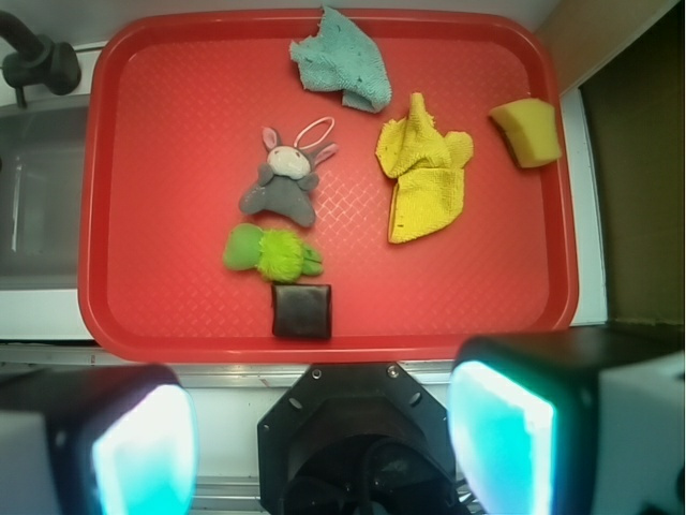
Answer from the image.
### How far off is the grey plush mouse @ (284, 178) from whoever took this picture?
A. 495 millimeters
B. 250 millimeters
B. 250 millimeters

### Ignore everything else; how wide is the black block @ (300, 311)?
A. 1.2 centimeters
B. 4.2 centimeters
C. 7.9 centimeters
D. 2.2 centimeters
B. 4.2 centimeters

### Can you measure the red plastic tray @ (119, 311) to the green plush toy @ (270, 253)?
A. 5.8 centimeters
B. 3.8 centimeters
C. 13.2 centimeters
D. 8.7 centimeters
C. 13.2 centimeters

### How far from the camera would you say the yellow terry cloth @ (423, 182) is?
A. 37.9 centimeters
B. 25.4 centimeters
B. 25.4 centimeters

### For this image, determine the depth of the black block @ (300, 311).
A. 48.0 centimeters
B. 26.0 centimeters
B. 26.0 centimeters

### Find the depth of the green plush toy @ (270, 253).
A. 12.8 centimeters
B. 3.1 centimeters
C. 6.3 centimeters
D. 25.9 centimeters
D. 25.9 centimeters

